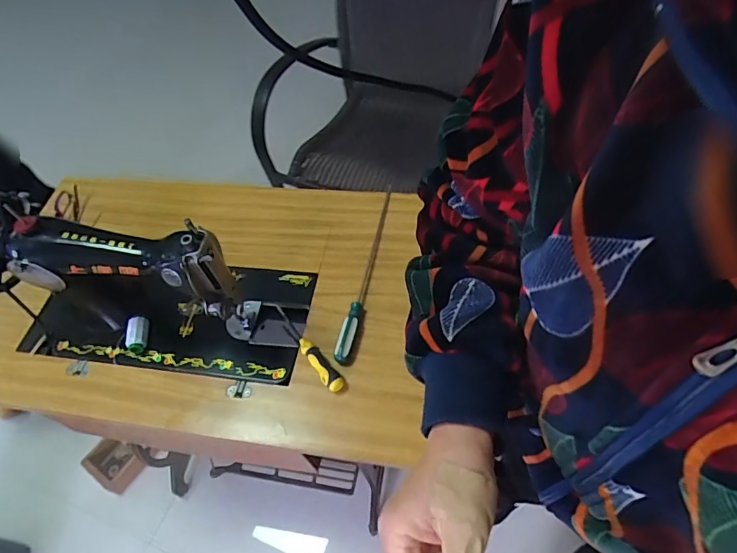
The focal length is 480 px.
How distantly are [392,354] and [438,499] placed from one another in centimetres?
34.9

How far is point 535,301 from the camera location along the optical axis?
28.7 cm

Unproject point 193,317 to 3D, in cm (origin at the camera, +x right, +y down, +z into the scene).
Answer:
(-25.6, 5.9, 69.7)

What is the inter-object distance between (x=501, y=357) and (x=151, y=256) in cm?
43.0

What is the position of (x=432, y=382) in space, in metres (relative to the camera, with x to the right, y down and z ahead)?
(0.045, 0.074, 0.336)

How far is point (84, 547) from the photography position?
3.930 ft

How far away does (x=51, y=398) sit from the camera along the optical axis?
2.145 ft

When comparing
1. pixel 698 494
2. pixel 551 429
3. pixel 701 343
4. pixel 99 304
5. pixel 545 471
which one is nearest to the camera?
pixel 701 343

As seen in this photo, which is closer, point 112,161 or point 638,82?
point 638,82

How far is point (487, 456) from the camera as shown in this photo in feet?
0.964

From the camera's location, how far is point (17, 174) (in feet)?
3.862

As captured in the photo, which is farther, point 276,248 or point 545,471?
point 276,248

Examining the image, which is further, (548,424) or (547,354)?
(548,424)

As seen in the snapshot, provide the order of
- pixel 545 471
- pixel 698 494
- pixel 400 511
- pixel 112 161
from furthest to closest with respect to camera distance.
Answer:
1. pixel 112 161
2. pixel 545 471
3. pixel 400 511
4. pixel 698 494

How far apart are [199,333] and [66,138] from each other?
1101 mm

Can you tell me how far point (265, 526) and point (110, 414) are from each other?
764mm

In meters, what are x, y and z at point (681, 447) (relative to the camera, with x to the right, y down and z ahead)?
(0.145, 0.079, 0.222)

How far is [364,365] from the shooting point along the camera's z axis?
626 millimetres

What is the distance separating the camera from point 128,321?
0.677 metres

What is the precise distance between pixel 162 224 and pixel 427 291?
62.4 centimetres

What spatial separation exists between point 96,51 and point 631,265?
1.146m

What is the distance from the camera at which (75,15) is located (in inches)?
33.87

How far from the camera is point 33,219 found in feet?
1.877
